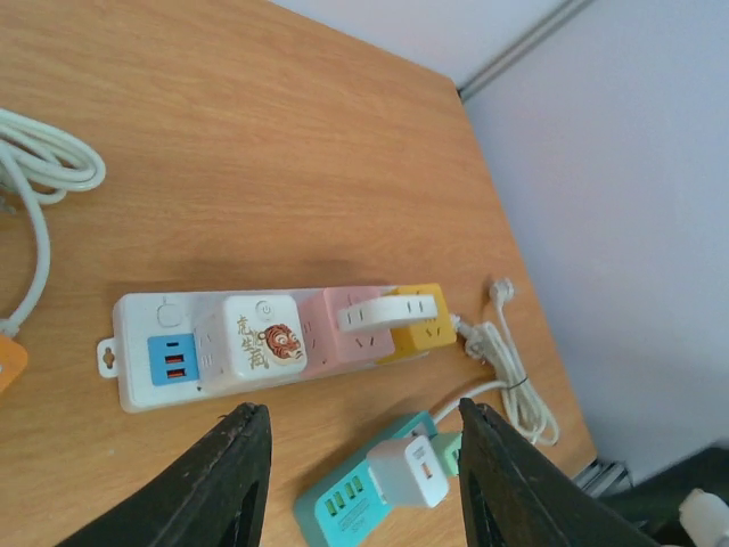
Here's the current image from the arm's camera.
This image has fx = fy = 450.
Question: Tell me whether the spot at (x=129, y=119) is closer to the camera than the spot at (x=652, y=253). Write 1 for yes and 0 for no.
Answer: 1

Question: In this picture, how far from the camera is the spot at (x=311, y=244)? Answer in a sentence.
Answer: Measured from the camera, the spot at (x=311, y=244) is 18.4 inches away.

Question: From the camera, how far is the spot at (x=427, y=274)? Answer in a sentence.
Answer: In camera coordinates, the spot at (x=427, y=274) has a depth of 22.7 inches.

